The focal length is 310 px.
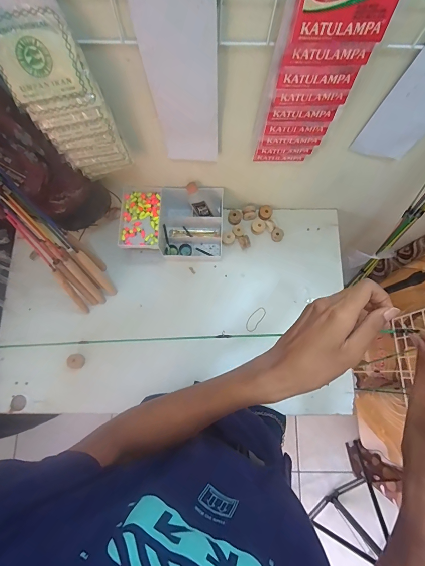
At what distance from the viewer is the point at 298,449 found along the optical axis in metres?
1.308

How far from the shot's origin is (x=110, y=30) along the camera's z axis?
35.6 cm

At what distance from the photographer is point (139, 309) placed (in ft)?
2.433

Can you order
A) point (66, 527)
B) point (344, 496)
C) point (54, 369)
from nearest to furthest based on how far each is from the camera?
point (66, 527)
point (54, 369)
point (344, 496)

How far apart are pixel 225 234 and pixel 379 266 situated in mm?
736

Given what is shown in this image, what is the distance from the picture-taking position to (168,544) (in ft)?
0.753

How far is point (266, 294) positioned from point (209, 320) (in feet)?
0.489

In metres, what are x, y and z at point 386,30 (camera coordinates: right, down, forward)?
(0.188, -0.273, 0.332)

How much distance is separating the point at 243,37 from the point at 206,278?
0.479 metres

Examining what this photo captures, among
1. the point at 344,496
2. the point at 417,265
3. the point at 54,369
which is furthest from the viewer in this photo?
the point at 344,496

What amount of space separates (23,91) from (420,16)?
1.511 feet

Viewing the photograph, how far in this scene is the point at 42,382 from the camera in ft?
2.294

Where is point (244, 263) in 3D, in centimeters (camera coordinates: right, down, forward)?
(8.0, -4.8, 75.4)

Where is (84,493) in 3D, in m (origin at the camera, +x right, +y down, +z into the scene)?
(-0.113, 0.187, 0.272)

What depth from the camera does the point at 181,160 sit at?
608 mm

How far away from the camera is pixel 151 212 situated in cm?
69.6

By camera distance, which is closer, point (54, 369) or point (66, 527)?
point (66, 527)

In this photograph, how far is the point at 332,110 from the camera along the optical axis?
0.448m

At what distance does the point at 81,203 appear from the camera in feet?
1.985

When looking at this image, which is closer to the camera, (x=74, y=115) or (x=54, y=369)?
(x=74, y=115)

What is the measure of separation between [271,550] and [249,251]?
58.1 centimetres

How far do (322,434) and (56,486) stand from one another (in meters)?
1.324
